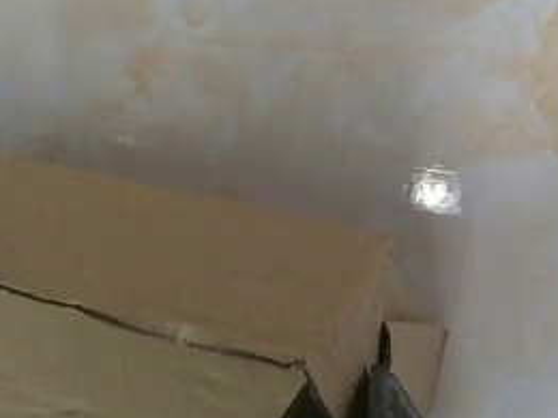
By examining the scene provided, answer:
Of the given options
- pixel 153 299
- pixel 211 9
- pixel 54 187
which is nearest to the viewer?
pixel 153 299

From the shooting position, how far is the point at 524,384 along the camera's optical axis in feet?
0.738

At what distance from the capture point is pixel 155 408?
15.4 centimetres

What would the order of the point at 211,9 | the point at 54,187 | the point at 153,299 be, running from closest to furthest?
the point at 153,299
the point at 54,187
the point at 211,9

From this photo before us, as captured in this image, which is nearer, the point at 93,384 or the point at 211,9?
the point at 93,384

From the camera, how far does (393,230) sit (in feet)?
0.778

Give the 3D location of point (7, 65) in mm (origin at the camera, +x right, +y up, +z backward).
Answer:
(-84, 44, -277)

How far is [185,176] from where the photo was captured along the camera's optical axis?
25.8cm

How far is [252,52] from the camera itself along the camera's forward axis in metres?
0.251

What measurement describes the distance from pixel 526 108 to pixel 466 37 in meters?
0.026

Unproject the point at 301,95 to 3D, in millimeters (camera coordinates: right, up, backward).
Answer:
(7, 32, -246)

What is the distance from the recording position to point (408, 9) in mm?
236

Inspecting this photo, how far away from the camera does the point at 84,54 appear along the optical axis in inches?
10.57

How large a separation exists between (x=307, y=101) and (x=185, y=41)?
0.138ft

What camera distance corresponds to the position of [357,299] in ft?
0.488

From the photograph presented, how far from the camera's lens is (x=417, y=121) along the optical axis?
9.25 inches

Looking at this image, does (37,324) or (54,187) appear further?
(54,187)

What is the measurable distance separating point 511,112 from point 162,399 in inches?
5.00

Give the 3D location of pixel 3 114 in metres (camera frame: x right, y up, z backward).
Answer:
(-0.086, 0.029, -0.278)

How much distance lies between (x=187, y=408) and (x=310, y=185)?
0.105 metres

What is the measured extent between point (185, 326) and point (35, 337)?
32mm

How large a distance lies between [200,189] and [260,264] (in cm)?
10.1
